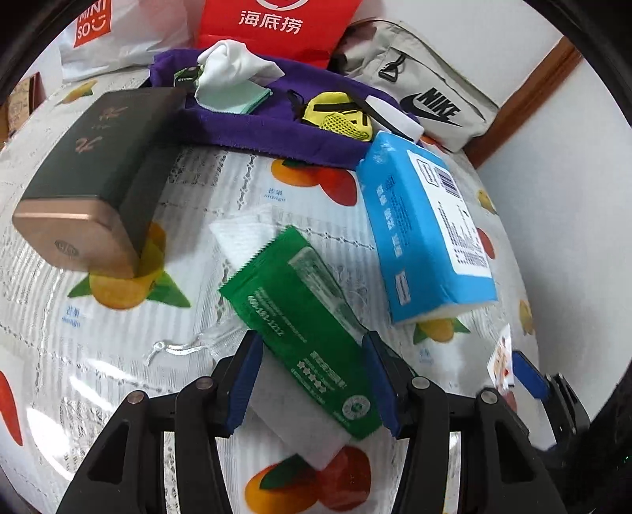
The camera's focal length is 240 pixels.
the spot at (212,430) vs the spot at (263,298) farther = The spot at (263,298).
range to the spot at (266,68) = 19 cm.
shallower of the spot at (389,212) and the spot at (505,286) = The spot at (389,212).
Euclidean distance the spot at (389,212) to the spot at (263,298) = 12 cm.
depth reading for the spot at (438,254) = 14 cm.
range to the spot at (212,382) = 8 cm.
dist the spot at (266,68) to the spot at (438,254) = 25 cm.
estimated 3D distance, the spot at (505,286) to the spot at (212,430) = 39 cm.
